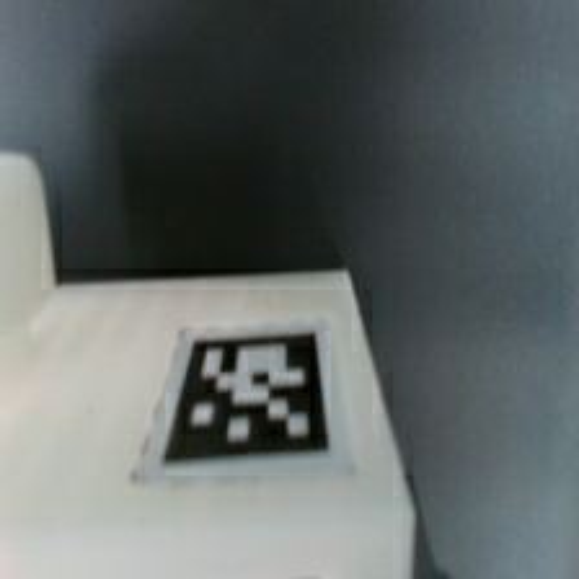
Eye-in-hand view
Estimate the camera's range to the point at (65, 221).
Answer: 79 mm.
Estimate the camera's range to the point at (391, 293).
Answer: 84 mm.
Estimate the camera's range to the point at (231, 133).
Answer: 77 mm.
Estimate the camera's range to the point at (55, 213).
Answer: 79 mm.
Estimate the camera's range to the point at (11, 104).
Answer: 75 mm.
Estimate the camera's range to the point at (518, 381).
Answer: 88 mm.
